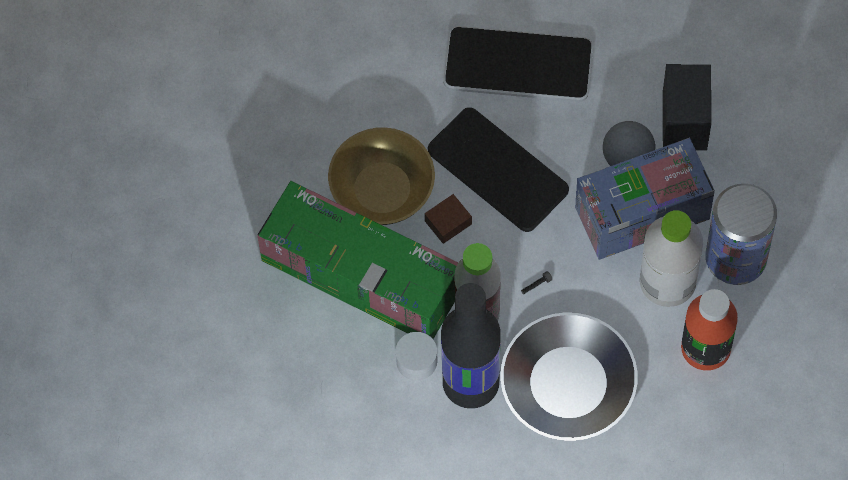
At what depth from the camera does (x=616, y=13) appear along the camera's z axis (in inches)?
129.49

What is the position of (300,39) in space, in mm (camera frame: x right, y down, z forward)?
(-136, -222, 3282)

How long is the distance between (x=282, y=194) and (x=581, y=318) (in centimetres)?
34.1

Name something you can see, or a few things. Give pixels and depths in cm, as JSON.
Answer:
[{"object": "block", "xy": [448, 218], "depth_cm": 316.9}]

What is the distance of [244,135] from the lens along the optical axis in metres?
3.236

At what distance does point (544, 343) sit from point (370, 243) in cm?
21.1

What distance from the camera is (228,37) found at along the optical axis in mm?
3285

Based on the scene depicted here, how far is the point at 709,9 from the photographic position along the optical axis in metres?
3.289

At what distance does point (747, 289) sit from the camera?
3153 millimetres

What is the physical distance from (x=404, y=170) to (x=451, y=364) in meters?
0.290

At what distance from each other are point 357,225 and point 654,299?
324 millimetres

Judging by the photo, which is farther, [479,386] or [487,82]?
[487,82]

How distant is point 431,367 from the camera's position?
310.2 centimetres

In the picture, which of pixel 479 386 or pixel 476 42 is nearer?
pixel 479 386

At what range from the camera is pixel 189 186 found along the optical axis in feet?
10.540

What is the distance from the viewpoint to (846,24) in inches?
129.08

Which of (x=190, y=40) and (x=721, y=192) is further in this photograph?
(x=190, y=40)

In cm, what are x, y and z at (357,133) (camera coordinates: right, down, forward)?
(-7.2, -11.5, 319.6)
